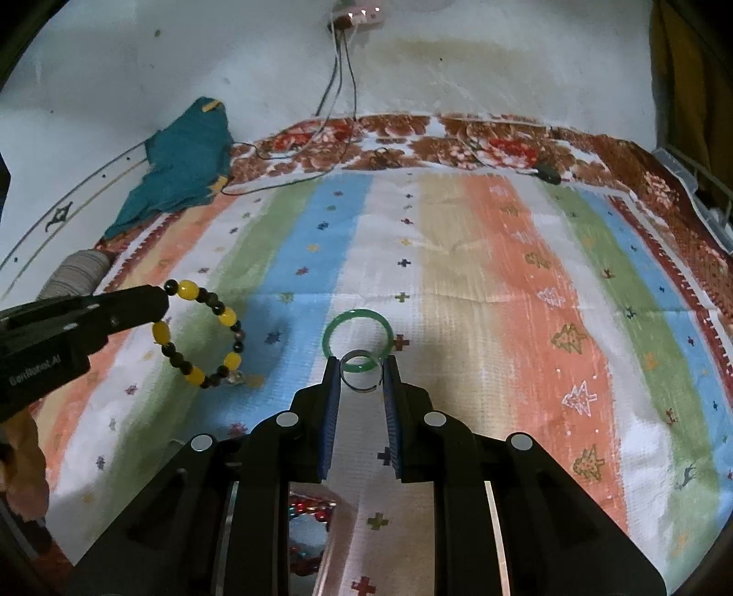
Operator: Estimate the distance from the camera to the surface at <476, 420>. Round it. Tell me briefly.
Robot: Somewhere near 21 cm.
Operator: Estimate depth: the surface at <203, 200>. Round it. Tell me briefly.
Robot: Roughly 65 cm from the viewpoint.
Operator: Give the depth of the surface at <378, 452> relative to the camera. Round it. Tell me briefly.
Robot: Around 20 cm.
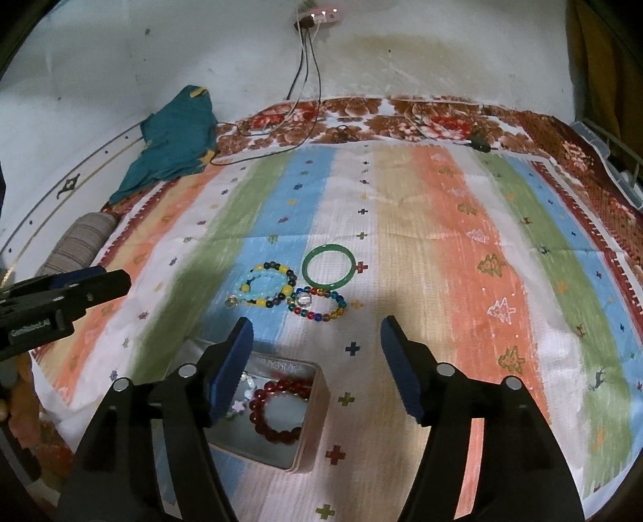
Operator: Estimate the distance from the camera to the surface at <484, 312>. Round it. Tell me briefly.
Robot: Somewhere near 25 cm.
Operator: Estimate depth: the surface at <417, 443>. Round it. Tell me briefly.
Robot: Roughly 16 cm from the viewpoint.
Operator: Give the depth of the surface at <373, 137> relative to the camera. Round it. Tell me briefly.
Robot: Around 65 cm.
